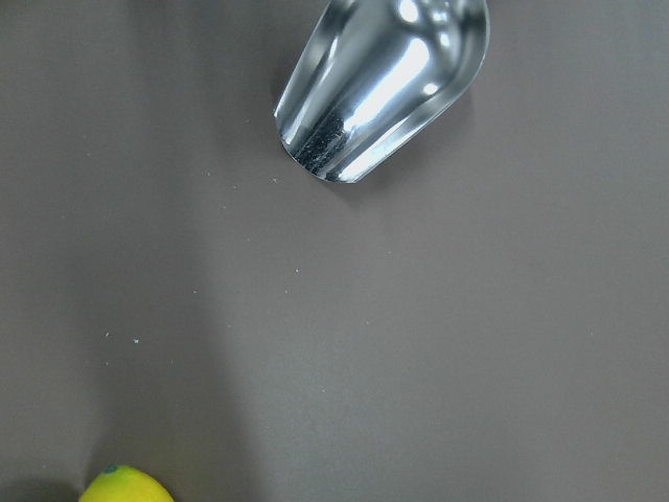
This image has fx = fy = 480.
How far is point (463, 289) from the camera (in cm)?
34.5
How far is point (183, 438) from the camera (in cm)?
33.7
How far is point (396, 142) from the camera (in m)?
0.308
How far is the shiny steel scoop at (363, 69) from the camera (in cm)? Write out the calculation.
Physical span: about 9.5 cm
Edge pixels: (308, 42), (444, 110)
Span in pixels = sqrt((444 - 308)^2 + (110 - 42)^2) = 152 px
Depth = focal length * physical span / span in pixels = 480 * 9.5 / 152 = 30.0 cm
